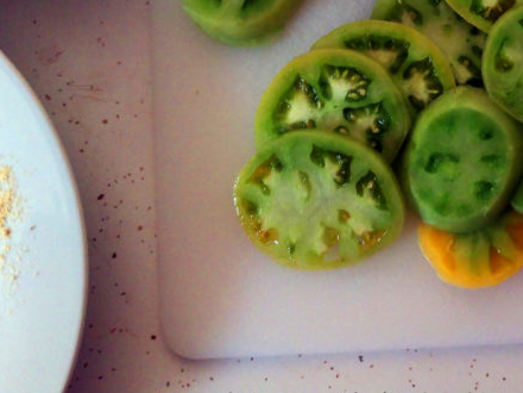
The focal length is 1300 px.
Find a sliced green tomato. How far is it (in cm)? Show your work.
Position in the image: (319, 200)
Edge pixels: (235, 191), (403, 211)
Span in the image = √((403 - 235)² + (211 - 191)²) = 169 px
Real span ≈ 7.1 cm
Depth = focal length · real span / span in the image = 1300 · 7.1 / 169 = 54.6 cm
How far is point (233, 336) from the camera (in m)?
0.563
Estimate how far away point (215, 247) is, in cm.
56.7
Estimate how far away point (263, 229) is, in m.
0.554
